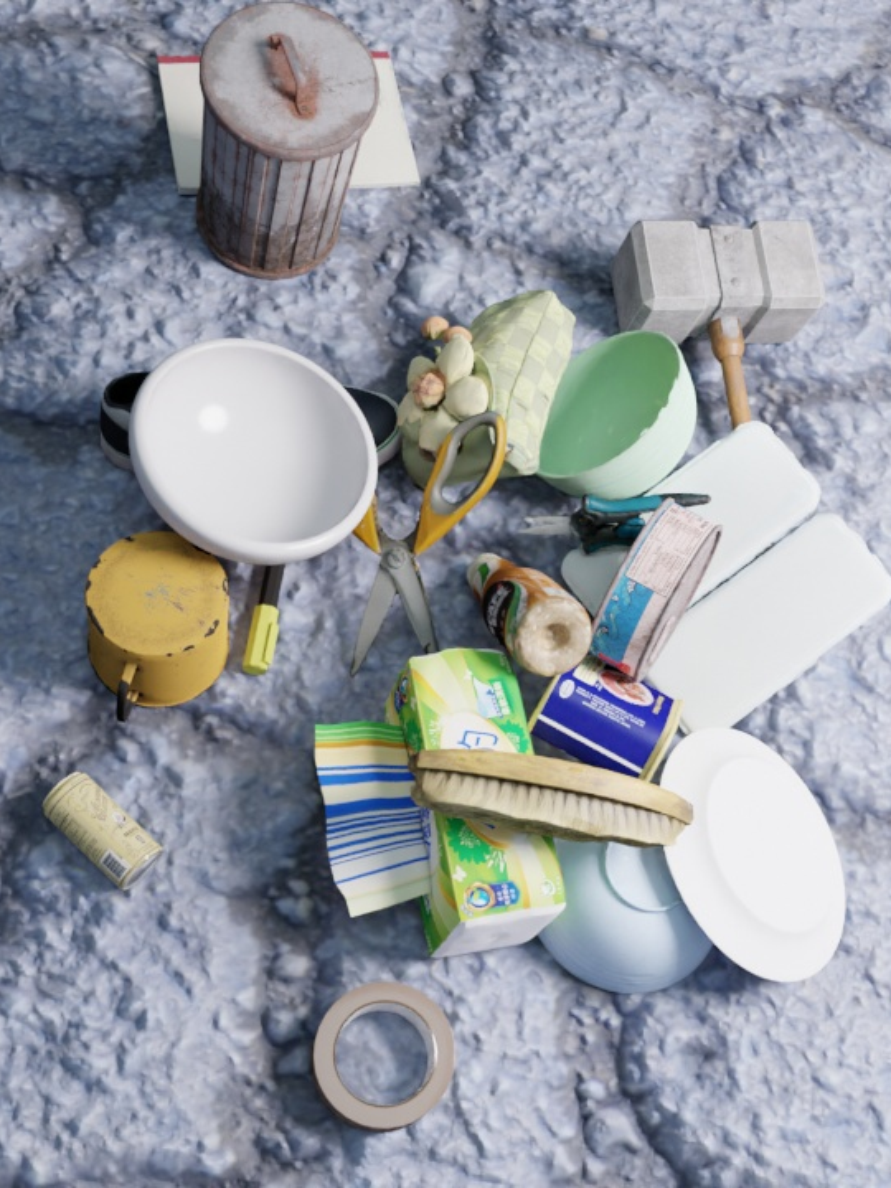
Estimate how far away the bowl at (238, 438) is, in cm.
107.9
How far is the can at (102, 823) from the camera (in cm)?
102.7
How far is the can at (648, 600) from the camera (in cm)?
110.1
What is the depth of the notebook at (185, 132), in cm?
132.8
